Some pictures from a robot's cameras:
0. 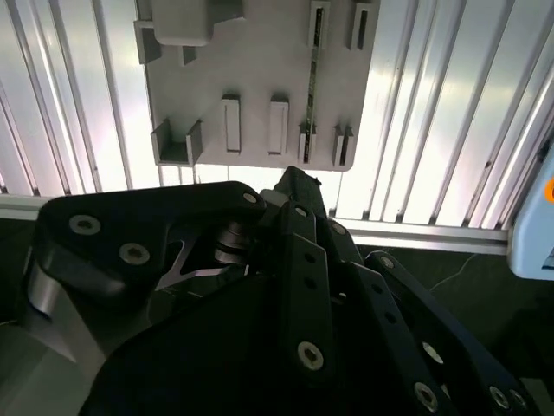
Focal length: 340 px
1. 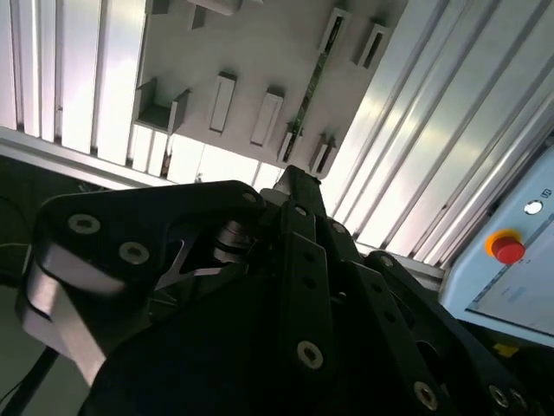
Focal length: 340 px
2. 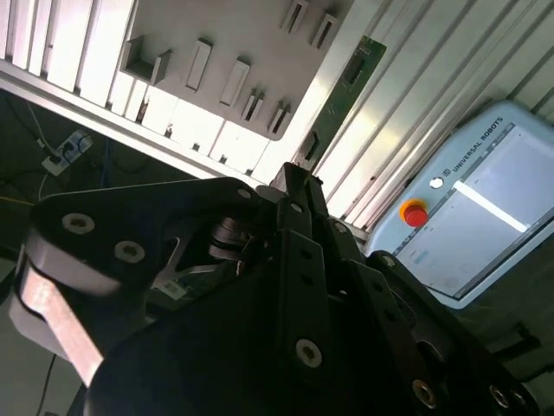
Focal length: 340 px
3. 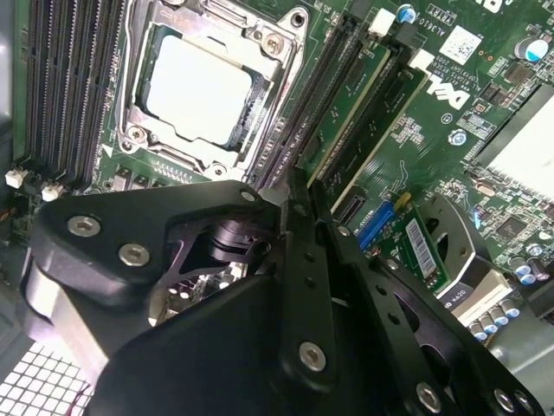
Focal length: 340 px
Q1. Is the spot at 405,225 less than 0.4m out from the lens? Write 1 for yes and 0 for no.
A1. 1

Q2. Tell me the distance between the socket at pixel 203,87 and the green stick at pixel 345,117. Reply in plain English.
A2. The distance from the socket at pixel 203,87 to the green stick at pixel 345,117 is 0.066m.

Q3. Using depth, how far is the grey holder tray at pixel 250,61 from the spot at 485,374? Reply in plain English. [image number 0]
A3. The estimated distance from the spot at 485,374 to the grey holder tray at pixel 250,61 is 0.299m.

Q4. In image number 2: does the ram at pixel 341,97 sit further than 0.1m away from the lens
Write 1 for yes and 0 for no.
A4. 1

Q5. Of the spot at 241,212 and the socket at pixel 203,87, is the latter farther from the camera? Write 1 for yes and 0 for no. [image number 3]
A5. 1

